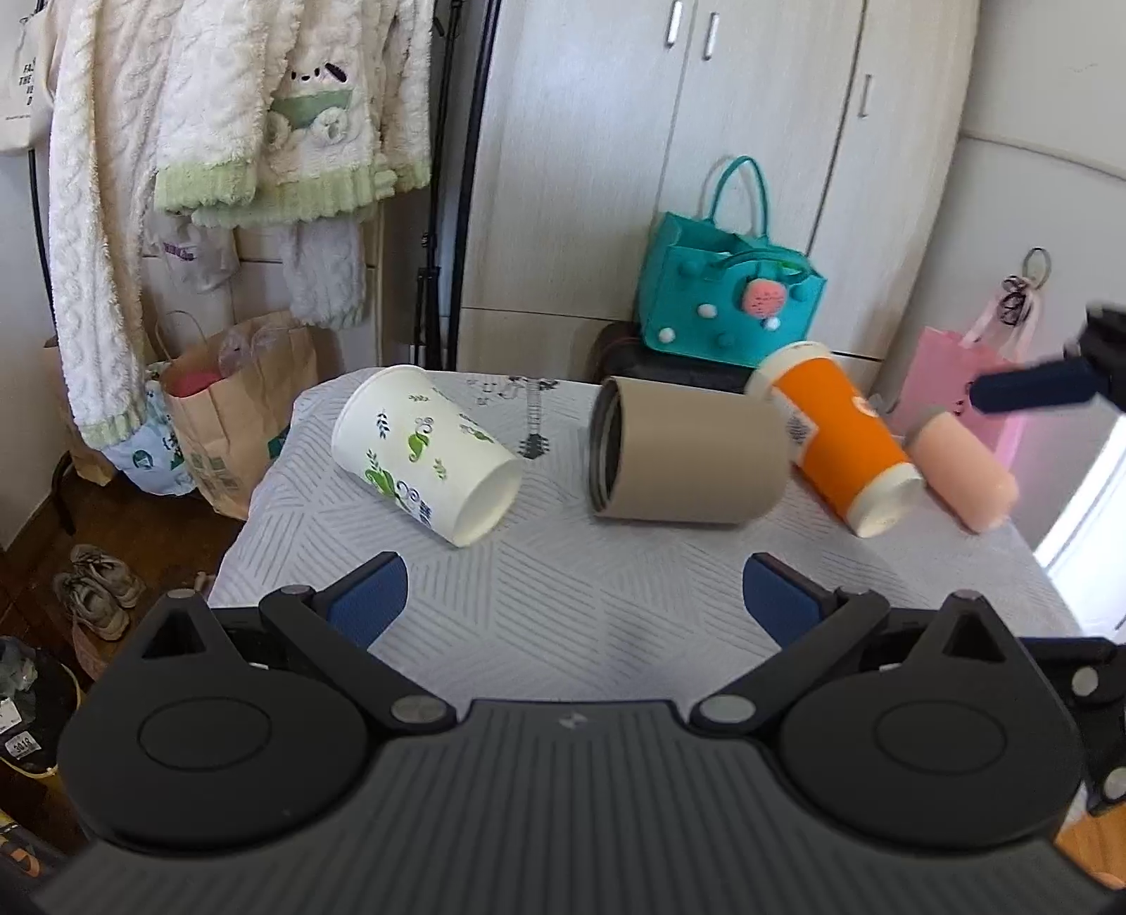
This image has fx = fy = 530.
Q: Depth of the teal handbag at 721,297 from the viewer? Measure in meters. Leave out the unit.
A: 0.799
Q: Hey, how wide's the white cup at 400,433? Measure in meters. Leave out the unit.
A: 0.056
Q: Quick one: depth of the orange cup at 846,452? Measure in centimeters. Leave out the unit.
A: 30.9
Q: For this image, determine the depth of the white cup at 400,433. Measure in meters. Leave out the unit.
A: 0.238
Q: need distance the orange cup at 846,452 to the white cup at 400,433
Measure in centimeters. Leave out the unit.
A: 26.9
